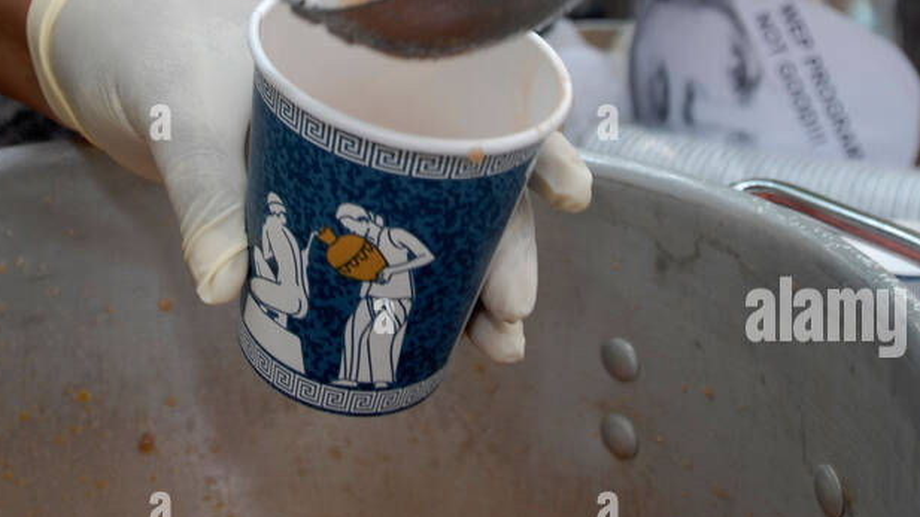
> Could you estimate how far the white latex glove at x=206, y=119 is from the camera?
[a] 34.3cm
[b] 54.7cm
[b] 54.7cm
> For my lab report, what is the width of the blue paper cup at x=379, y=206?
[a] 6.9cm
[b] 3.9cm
[a] 6.9cm
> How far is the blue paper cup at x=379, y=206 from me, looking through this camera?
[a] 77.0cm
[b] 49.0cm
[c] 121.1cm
[b] 49.0cm
